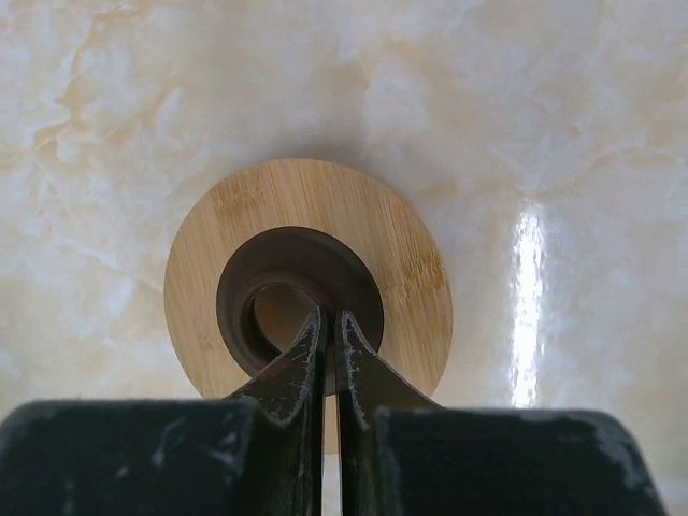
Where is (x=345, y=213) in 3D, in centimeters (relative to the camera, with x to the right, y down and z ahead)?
(0.1, -1.8, 15.5)

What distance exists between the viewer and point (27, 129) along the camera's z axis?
0.648 ft

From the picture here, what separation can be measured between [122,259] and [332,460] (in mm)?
159

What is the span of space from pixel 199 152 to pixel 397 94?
90mm

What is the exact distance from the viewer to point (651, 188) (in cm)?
16.4

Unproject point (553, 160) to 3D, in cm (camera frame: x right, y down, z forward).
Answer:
(8.4, -4.0, 16.7)

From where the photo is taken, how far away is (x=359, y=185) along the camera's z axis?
15.2cm

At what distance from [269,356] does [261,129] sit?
9.6cm

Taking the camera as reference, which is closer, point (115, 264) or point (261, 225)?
point (261, 225)

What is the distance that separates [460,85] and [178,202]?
0.436ft

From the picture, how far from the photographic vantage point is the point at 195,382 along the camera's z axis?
175 millimetres

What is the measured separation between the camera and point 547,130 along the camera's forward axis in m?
0.165

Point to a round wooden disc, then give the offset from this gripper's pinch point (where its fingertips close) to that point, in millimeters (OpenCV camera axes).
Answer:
(334,202), offset (0, -42, 5)

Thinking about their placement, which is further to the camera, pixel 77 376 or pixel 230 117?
pixel 77 376

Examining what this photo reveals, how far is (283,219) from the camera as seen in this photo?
0.518 feet

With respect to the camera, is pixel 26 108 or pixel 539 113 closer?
pixel 539 113

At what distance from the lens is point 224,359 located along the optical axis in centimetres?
17.1

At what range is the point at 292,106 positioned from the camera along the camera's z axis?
17.7 centimetres
